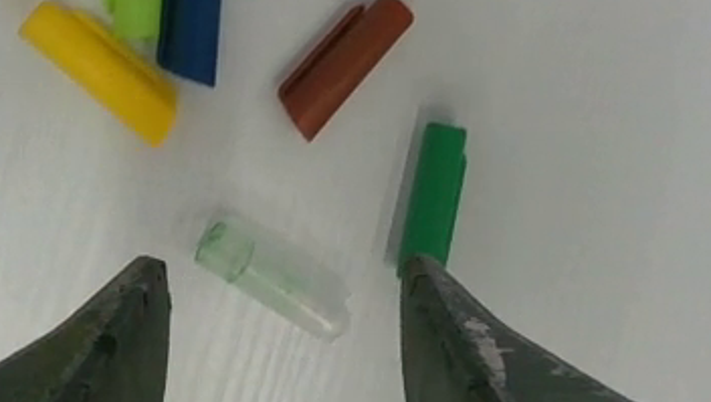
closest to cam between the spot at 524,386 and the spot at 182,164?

The spot at 524,386

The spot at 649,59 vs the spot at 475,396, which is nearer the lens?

The spot at 475,396

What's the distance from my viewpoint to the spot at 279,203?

About 8.9 inches

